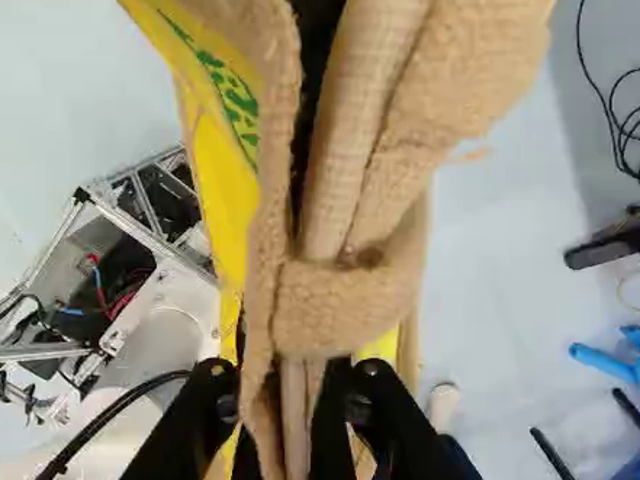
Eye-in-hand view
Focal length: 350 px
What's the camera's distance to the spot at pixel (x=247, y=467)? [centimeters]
9.5 cm.

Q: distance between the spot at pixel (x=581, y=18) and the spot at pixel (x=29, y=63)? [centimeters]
155.6 cm.

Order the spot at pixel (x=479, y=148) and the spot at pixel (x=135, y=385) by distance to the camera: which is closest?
The spot at pixel (x=135, y=385).

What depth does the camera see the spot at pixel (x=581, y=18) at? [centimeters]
93.5 cm.

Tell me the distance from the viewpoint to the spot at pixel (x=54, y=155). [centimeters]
103.6 cm.

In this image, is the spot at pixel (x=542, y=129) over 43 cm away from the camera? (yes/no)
Yes.

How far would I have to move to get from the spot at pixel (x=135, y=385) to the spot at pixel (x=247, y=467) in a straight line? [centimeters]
44.2 cm.

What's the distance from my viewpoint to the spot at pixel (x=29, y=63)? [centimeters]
92.4 cm.

